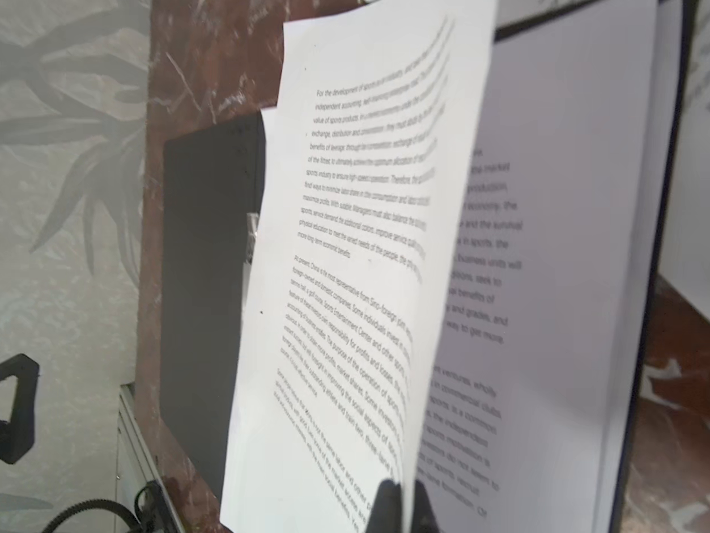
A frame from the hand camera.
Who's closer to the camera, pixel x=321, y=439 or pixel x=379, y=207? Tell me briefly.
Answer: pixel x=379, y=207
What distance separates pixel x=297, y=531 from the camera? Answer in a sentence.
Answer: Pixel x=297, y=531 sits about 9.1 in away.
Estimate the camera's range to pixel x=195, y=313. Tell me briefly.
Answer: Depth: 15.5 in.
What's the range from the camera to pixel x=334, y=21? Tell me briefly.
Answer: Looks like 8.7 in.
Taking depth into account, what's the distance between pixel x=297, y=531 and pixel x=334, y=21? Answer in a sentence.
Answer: I get 10.9 in.
